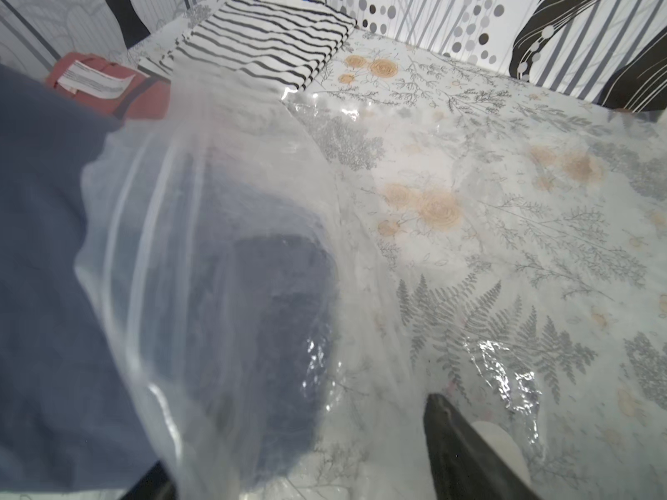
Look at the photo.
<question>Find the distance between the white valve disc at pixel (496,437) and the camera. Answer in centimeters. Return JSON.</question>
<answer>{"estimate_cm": 19.5}</answer>
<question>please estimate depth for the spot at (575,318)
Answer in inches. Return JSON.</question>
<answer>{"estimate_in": 9.2}</answer>
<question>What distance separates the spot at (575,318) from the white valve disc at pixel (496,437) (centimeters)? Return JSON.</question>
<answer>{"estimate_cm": 11.6}</answer>
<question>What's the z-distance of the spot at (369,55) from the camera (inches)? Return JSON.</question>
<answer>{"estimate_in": 15.6}</answer>
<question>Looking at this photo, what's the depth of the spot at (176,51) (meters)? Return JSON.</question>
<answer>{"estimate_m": 0.379}</answer>
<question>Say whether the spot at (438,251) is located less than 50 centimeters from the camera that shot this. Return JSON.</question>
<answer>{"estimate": true}</answer>
